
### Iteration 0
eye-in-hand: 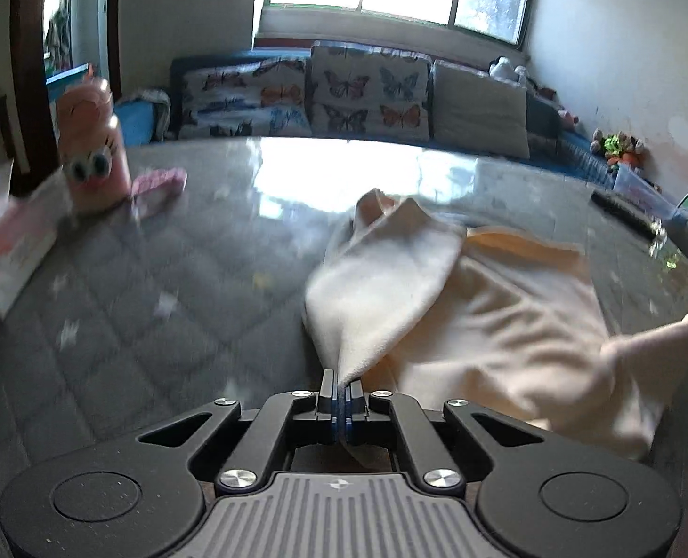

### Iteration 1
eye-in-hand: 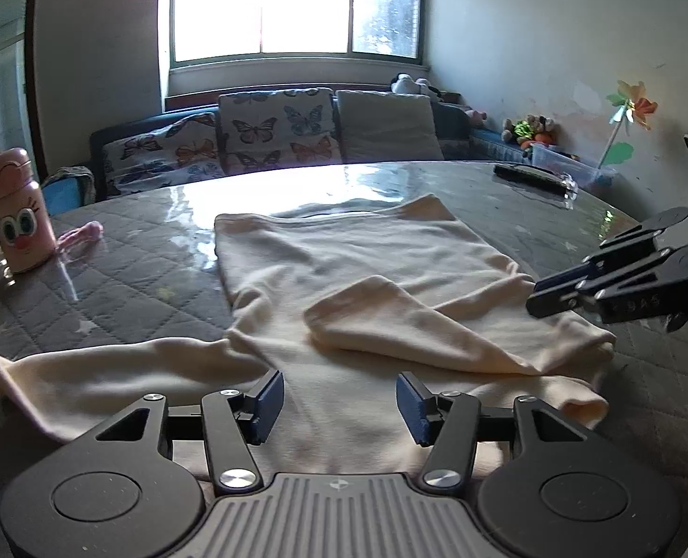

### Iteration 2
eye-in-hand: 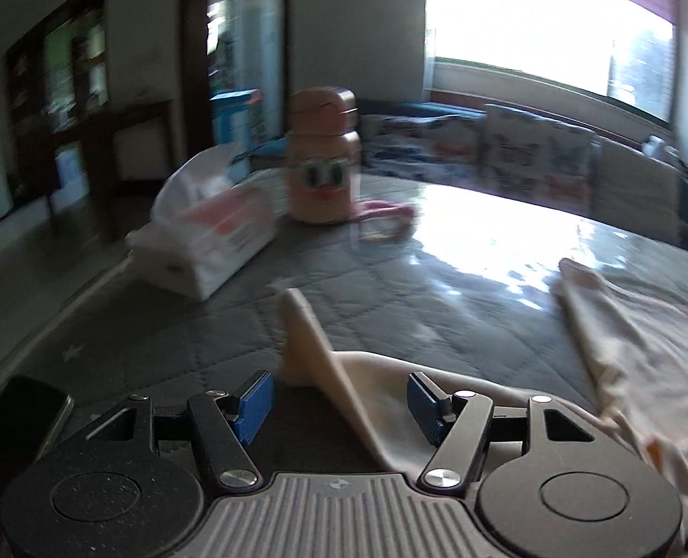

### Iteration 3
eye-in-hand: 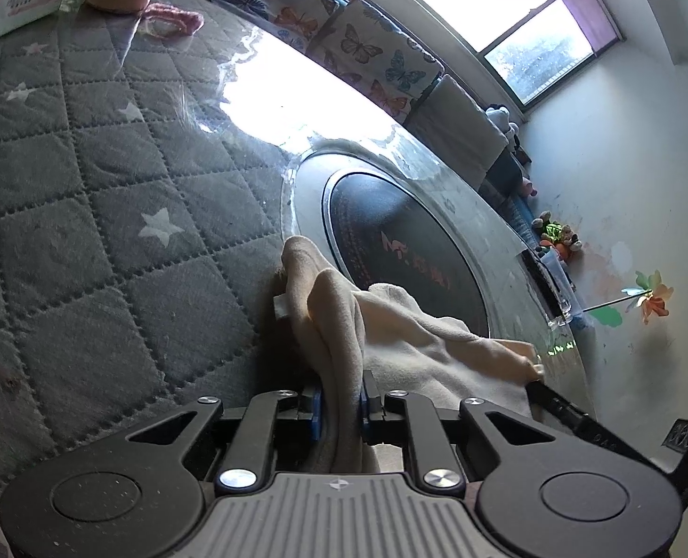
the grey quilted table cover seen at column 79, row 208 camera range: 0.134 metres
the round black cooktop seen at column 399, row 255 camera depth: 0.320 metres
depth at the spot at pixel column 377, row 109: 0.537 metres
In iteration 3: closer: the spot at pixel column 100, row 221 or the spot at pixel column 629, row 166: the spot at pixel column 100, row 221
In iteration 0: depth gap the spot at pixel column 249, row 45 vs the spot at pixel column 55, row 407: 1.401 metres
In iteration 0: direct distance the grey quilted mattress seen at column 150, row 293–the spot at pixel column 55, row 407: 0.123 metres
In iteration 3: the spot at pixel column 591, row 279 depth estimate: 1.673 metres
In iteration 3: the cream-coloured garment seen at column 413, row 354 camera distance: 0.212 metres
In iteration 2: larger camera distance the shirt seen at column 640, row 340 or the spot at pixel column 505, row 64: the spot at pixel column 505, row 64
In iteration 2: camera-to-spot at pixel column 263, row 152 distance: 1.322 metres
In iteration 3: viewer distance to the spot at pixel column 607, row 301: 1.537 metres
